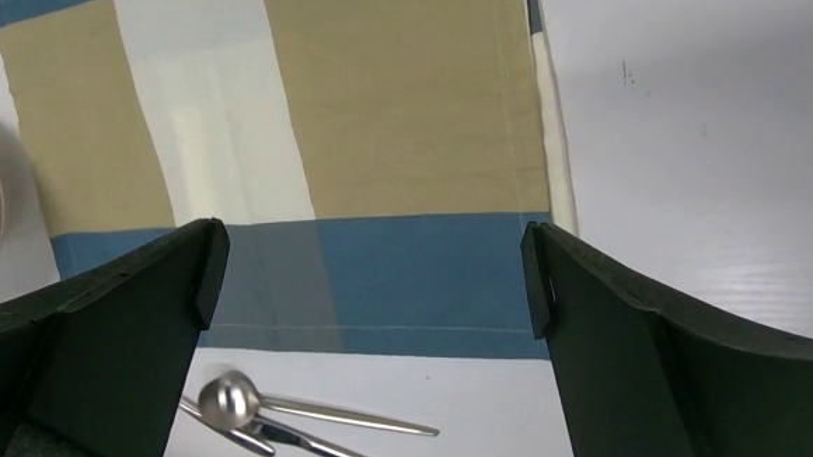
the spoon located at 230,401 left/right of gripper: left
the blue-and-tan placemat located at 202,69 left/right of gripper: left
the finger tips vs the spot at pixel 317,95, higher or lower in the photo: lower
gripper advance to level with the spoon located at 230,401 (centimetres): 6
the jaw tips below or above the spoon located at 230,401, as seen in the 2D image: above
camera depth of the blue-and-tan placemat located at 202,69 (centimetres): 42
